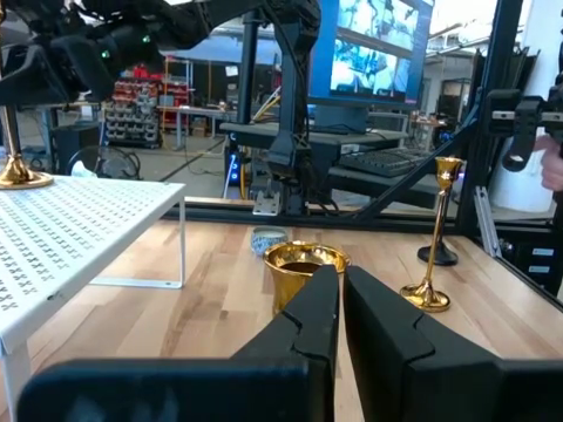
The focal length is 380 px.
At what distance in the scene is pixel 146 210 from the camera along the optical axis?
0.35m

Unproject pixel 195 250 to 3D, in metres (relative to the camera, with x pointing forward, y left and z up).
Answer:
(0.529, 0.117, -0.054)

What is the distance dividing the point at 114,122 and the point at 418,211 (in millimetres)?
3187

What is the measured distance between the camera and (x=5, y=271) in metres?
0.23

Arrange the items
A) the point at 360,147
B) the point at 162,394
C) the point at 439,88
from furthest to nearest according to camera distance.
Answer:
the point at 439,88 > the point at 360,147 > the point at 162,394

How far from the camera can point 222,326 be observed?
0.38 meters

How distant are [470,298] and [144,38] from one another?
0.49 meters

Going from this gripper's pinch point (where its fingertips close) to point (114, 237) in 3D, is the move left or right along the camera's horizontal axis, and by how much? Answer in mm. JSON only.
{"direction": "left", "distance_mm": 138}

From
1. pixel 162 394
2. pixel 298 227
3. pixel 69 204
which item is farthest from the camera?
pixel 298 227

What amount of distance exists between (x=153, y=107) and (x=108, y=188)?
3.30 metres

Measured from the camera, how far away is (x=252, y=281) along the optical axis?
0.46m

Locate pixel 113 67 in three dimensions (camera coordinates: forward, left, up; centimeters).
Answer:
(40.0, 17.2, 14.7)

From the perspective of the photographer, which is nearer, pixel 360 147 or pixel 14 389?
pixel 14 389

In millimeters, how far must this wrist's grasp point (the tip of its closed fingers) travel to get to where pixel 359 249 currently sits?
482

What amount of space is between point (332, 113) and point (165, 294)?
72.1 centimetres

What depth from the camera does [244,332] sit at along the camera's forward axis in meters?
0.37

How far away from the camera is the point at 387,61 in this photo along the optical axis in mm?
1031

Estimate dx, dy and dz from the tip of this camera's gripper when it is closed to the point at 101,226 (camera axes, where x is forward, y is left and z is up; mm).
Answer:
(193, 156, 7)

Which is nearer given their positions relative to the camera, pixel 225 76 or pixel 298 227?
pixel 298 227

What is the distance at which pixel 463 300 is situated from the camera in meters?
0.45

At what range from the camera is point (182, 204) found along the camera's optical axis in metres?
0.45

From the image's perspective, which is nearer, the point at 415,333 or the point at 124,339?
the point at 415,333

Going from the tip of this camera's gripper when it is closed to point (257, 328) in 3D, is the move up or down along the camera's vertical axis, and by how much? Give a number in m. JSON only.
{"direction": "down", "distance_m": 0.098}

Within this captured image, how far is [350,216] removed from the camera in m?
0.67

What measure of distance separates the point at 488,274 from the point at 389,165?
365mm

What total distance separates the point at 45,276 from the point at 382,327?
0.713ft

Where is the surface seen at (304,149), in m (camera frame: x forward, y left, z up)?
(0.657, -0.040, 0.106)
